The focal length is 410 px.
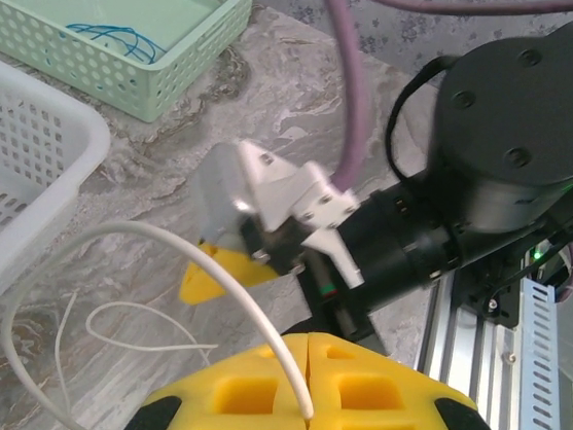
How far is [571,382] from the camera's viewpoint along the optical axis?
1.256 feet

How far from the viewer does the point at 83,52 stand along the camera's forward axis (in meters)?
0.380

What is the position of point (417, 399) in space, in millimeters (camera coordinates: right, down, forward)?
(20, 29, 63)

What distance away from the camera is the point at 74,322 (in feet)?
1.028

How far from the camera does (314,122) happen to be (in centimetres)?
49.5

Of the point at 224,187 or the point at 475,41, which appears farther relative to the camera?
the point at 475,41

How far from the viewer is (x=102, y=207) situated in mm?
370

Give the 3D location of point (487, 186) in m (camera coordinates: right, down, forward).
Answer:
(0.067, -0.009, 0.132)

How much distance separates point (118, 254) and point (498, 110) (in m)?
0.313

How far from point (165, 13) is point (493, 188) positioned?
1.751 ft

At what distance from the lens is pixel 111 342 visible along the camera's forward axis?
0.308 metres

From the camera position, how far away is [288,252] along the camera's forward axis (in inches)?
6.15

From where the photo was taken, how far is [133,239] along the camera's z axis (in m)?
0.360

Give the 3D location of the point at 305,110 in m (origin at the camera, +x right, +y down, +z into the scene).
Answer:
(0.023, -0.131, 0.504)

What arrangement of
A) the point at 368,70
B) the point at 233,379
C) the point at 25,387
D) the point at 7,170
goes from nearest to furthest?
the point at 233,379
the point at 25,387
the point at 7,170
the point at 368,70

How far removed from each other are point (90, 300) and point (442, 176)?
0.288 metres

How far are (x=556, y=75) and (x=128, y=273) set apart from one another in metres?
0.322

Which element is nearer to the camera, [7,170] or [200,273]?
[200,273]

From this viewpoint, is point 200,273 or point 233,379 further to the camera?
point 200,273

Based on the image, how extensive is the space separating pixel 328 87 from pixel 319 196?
0.436 meters

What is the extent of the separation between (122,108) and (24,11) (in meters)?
0.114

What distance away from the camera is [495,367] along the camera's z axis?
1.221 ft

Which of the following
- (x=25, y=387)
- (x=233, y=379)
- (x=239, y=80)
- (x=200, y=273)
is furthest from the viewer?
(x=239, y=80)
